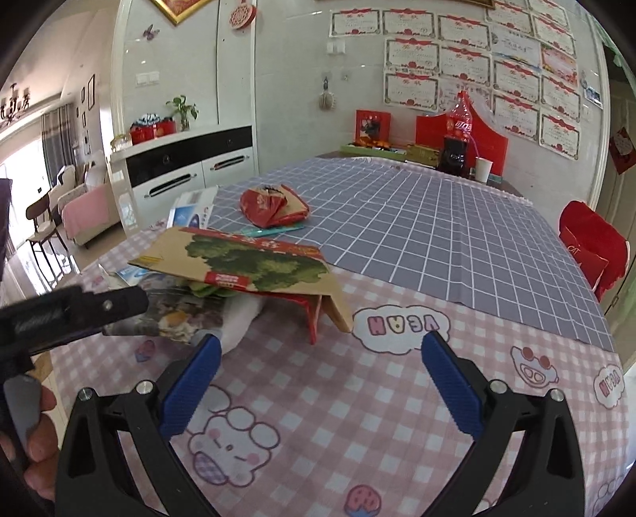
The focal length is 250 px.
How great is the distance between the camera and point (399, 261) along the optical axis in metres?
0.30

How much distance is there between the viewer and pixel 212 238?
7.91 inches

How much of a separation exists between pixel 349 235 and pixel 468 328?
207 millimetres

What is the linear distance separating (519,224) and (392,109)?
924 millimetres

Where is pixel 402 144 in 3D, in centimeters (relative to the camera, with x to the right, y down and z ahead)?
(42.1, -62.8, 109.9)

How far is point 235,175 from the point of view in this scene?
142.4cm

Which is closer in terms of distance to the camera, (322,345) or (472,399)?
(472,399)

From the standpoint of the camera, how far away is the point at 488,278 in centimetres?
26.6

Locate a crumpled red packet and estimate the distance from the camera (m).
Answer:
[272,205], 0.346 m

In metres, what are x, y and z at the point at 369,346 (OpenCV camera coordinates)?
(0.041, 0.068, 0.195)

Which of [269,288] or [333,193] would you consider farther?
[333,193]

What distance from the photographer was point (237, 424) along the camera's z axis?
136mm

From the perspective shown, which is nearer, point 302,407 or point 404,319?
point 302,407

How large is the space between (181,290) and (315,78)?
1.41m

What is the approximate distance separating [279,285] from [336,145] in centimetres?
131.2

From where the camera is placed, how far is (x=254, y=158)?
4.990ft

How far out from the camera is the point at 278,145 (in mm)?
1425

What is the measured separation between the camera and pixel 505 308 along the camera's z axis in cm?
22.1
